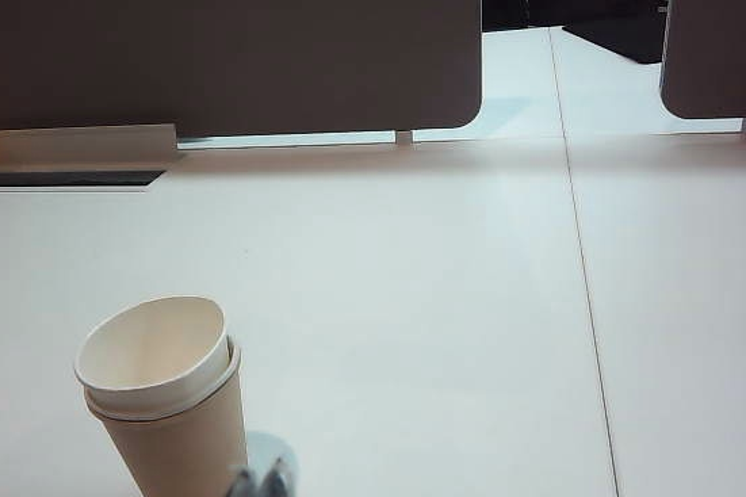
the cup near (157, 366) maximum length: 10.6 cm
